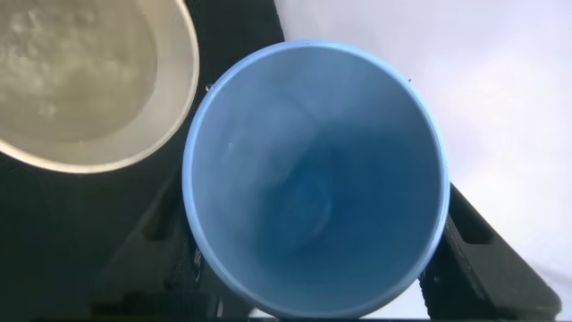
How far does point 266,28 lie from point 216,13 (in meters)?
0.062

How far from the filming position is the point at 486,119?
361 millimetres

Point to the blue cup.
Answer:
(313, 178)

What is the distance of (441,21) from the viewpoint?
326 millimetres

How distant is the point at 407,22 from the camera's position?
32.4 cm

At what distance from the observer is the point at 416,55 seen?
328 millimetres

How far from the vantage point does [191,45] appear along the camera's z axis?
12.5 centimetres

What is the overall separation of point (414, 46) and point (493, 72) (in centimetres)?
10.9

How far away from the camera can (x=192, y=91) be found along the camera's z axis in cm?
13.5

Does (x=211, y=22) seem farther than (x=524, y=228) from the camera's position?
No

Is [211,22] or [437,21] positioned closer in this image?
[211,22]

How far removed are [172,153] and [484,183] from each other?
0.384 m

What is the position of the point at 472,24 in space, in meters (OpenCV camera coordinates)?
(0.215, -0.159, 0.327)

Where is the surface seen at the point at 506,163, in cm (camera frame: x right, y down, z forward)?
(29.1, -0.1, 37.5)

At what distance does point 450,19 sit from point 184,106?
33.2 centimetres

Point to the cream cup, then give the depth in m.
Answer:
[170, 125], 0.134 m

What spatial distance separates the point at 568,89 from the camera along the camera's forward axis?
1.162 feet

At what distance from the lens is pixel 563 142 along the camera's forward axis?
37.2 centimetres

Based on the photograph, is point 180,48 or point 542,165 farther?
point 542,165
